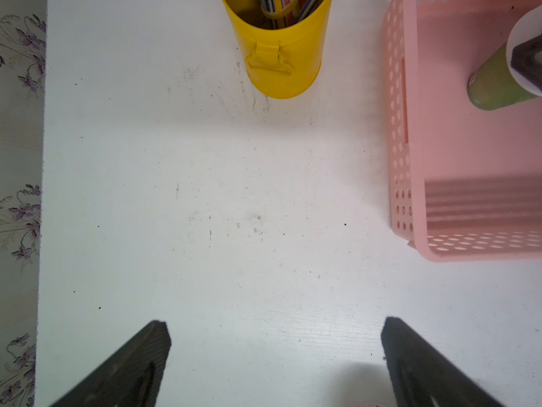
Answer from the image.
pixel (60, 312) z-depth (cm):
31
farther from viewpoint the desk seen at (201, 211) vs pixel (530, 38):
desk seen at (201, 211)
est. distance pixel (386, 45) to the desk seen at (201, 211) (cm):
28
